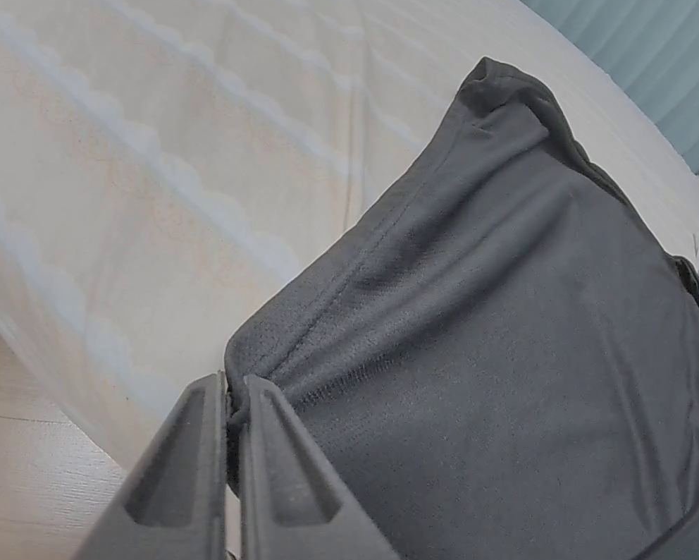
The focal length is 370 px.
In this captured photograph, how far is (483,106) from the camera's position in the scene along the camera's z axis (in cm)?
27.6

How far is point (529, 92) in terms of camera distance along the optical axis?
275 mm

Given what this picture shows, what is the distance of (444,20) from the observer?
1.392 feet

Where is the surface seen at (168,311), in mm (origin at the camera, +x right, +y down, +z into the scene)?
(-67, 14, 128)

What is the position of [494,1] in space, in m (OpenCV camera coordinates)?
(0.390, -0.617, 0.718)

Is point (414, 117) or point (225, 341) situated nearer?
point (225, 341)

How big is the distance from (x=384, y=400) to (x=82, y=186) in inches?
5.96

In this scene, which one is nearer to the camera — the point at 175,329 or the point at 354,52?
the point at 175,329

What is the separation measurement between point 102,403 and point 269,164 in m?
0.13

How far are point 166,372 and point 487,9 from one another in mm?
823

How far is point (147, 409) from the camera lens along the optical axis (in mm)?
121

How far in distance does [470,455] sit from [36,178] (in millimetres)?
218

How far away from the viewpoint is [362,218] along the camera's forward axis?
0.18 metres

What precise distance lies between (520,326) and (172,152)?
19.6 cm

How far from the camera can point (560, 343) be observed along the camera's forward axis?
205 mm

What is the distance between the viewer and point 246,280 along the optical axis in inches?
5.79

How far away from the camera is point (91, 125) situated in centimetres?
13.2

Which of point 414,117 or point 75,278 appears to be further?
point 414,117

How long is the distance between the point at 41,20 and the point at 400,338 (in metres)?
0.27

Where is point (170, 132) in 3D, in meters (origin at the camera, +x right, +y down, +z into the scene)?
(-0.085, -0.071, 0.153)

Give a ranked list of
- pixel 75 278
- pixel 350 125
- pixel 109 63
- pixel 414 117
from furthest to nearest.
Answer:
pixel 414 117
pixel 350 125
pixel 109 63
pixel 75 278

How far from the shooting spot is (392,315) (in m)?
0.15

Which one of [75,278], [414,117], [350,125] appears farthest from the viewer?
[414,117]
